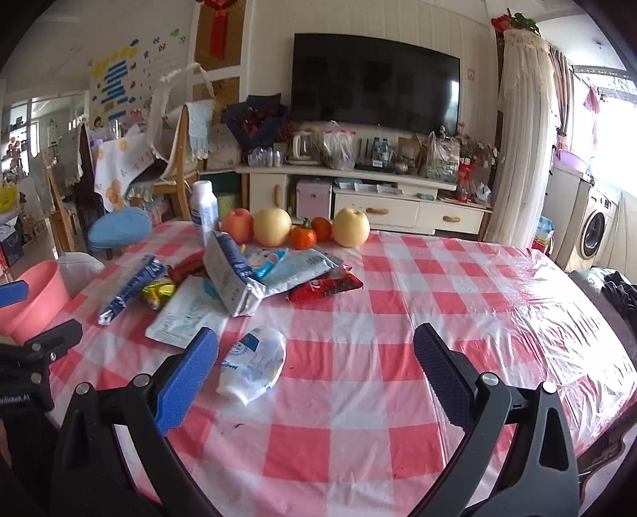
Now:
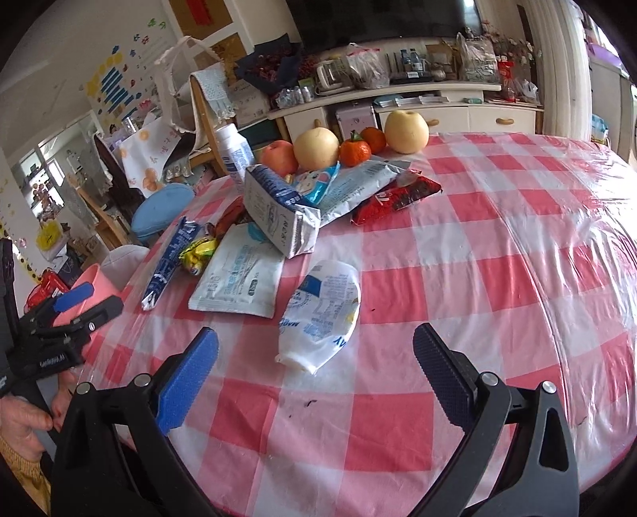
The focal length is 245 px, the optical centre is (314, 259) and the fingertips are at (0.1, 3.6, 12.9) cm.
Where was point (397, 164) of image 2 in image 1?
[333, 259]
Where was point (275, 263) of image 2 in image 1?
[222, 317]
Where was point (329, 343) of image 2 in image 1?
[259, 386]
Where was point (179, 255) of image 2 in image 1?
[143, 288]
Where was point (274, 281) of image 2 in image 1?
[219, 331]
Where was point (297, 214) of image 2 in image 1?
[248, 286]
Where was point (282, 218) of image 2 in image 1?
[235, 285]
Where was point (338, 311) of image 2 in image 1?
[267, 364]
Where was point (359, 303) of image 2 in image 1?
[283, 362]
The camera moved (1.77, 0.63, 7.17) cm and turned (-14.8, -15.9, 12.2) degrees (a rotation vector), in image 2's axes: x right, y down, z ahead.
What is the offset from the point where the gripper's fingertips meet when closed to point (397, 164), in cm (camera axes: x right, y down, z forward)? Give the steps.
Match in image 1: (333, 259)
Lens distortion: too large to triangulate
Depth ≈ 26.8 cm
Right of the camera ≈ 10.0 cm
Down from the camera ≈ -11.6 cm
Offset = (right, down, depth) - fingertips = (10.0, -11.6, 26.8) - (0.1, 3.6, 12.9) = (9.9, -15.2, 13.9) cm
Between the fingers? no
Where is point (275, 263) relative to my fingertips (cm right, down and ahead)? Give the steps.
Match in image 1: (222, 317)
Lens distortion: too large to triangulate
Depth ≈ 25.2 cm
Right of the camera = (x - centre x) × depth / focal length = (275 - 314) × 25.2 / 245 = -4.0 cm
Down from the camera = (y - centre y) × depth / focal length = (263 - 259) × 25.2 / 245 = 0.4 cm
Offset = (right, down, depth) - fingertips = (-4.0, 0.4, 25.2) - (0.1, 3.6, 12.9) = (-4.1, -3.2, 12.3) cm
Between the fingers? no
